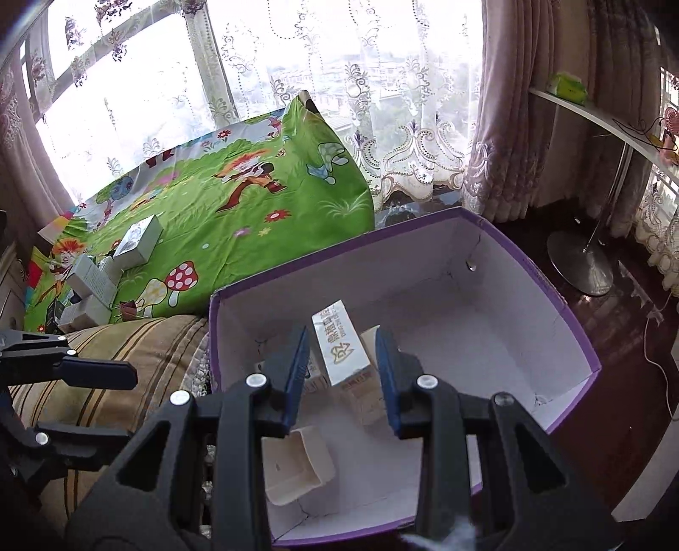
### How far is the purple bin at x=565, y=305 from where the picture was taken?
17.0 cm

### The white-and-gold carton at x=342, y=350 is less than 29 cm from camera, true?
yes

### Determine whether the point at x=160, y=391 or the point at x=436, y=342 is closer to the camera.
the point at x=160, y=391

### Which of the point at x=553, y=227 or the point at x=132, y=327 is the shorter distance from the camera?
the point at x=132, y=327

